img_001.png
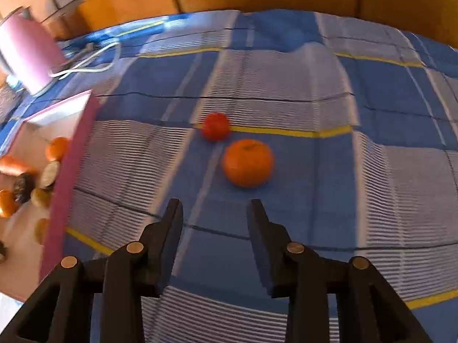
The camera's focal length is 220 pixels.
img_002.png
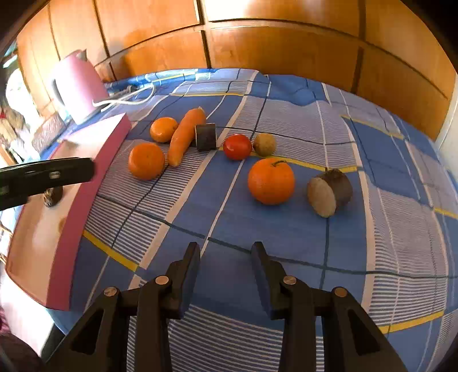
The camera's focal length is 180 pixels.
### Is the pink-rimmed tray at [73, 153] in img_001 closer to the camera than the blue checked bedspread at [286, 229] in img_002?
no

